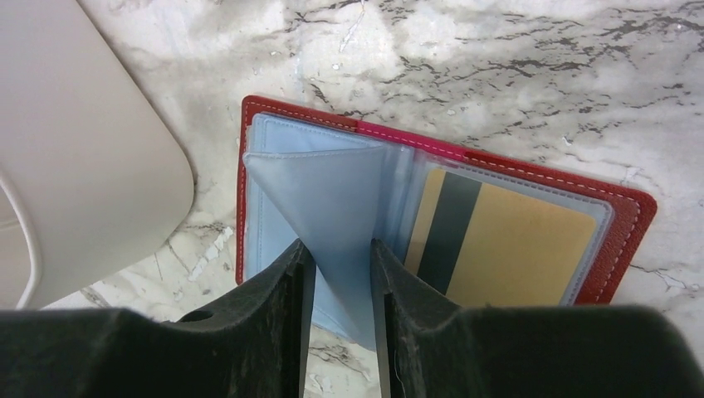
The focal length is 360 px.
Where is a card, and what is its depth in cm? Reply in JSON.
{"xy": [497, 248], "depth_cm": 12.6}
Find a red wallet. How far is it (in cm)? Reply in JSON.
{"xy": [632, 203], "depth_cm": 11.0}
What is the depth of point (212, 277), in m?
0.215
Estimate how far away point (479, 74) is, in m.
0.120
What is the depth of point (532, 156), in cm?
12.0
